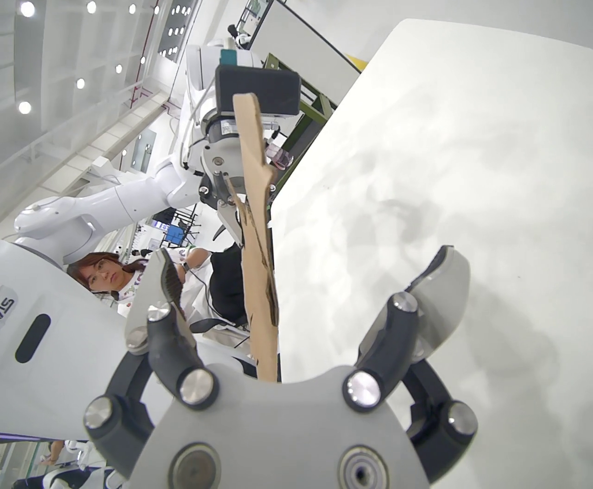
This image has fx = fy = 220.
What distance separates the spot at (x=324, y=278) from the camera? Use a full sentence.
Relative to the camera, the spot at (x=324, y=278) sits at a depth of 41.0 centimeters.
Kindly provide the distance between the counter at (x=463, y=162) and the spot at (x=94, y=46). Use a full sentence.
The spot at (x=94, y=46) lies at a distance from the counter at (x=463, y=162) of about 669.0 centimeters.
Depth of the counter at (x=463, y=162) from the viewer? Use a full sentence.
The photo places the counter at (x=463, y=162) at a depth of 25.1 centimeters.
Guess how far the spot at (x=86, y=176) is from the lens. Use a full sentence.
Looking through the camera, the spot at (x=86, y=176) is about 465.5 centimeters away.
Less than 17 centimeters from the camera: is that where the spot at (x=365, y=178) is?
no
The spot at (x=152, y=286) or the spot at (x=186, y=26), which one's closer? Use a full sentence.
Of the spot at (x=186, y=26) and the spot at (x=152, y=286), the lower depth value goes to the spot at (x=152, y=286).
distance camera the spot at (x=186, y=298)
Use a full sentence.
From the viewpoint of this photo, the spot at (x=186, y=298) is 95.8 centimeters away.
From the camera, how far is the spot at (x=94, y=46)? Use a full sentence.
Along the camera's viewing axis, the spot at (x=94, y=46) is 395.1 centimeters out.
